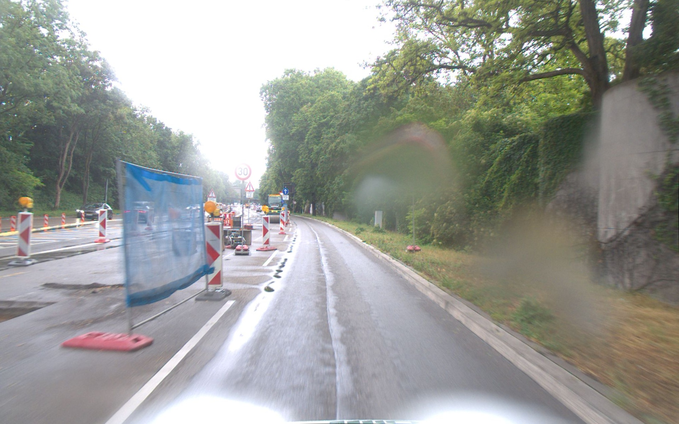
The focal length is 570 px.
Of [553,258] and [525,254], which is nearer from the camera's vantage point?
[553,258]

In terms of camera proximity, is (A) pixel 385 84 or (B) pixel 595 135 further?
(A) pixel 385 84

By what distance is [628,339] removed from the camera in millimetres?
6136

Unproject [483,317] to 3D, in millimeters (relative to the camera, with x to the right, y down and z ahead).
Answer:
(1868, 1392, 7674)

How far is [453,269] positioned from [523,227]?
8.12 meters

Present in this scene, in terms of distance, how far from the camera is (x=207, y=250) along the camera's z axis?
9.94m

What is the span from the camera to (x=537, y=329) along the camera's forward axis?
22.4ft

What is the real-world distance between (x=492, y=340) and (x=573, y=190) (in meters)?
10.6

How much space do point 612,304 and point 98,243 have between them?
19.1 meters

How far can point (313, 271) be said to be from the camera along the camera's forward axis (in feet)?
46.7

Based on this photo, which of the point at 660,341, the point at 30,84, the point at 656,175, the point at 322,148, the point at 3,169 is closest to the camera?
the point at 660,341

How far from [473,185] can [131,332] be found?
17873 millimetres

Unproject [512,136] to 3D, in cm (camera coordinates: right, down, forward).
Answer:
(628, -256, 2134)

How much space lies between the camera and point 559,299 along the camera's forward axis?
8.50 metres

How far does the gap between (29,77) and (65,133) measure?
24.6 meters

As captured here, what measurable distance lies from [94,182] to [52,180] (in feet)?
64.8

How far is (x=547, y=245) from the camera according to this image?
57.8ft

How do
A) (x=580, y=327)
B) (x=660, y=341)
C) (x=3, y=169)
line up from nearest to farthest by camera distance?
1. (x=660, y=341)
2. (x=580, y=327)
3. (x=3, y=169)

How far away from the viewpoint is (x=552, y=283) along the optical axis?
36.2ft

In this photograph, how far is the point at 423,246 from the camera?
2183cm

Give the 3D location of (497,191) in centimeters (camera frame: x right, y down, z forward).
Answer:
(583, -61, 2186)

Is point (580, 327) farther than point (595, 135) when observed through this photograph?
No

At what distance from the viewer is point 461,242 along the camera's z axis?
2218cm
